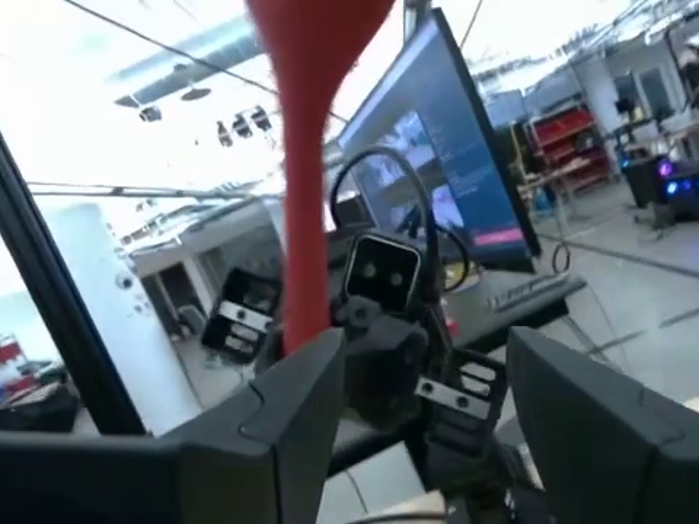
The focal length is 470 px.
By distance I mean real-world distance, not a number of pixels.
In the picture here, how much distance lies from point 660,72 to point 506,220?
5.249 meters

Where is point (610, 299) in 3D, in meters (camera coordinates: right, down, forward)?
(1.937, 0.276, 3.349)

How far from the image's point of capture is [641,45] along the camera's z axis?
4680 mm

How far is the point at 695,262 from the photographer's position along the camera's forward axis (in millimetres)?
3292

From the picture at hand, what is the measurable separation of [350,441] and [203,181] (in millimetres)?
4453

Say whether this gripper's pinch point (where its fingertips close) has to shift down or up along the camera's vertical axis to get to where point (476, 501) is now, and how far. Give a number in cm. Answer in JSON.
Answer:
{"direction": "down", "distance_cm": 26.3}

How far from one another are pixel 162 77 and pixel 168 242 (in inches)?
70.65

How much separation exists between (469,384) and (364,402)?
74 mm

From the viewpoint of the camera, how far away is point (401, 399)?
0.247 meters

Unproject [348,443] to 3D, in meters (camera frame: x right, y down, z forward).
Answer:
(0.000, 0.328, 0.852)

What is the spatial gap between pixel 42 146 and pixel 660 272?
4.746m

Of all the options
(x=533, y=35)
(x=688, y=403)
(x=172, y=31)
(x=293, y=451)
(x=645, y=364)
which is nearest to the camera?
(x=293, y=451)

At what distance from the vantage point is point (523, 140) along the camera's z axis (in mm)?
5276

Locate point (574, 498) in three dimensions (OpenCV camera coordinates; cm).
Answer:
(3.7, 3.9, 7.4)

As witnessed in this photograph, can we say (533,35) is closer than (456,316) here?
No

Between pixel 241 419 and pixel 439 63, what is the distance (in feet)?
2.585

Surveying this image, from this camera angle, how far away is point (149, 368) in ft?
13.669

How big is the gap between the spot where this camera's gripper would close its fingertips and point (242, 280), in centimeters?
21.7

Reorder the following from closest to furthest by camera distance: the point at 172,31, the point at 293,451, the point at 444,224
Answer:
the point at 293,451 < the point at 444,224 < the point at 172,31

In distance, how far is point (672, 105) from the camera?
183.74 inches

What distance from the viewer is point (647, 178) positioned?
4.420 meters

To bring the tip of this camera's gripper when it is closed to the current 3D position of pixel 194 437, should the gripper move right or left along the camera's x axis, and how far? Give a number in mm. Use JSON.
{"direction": "left", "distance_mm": 37}

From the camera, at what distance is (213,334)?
11.93 inches

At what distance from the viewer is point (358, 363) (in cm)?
22.3

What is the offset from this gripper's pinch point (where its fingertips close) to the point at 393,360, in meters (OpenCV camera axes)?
(0.005, 0.032, 0.135)

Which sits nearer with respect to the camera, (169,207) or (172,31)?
(172,31)
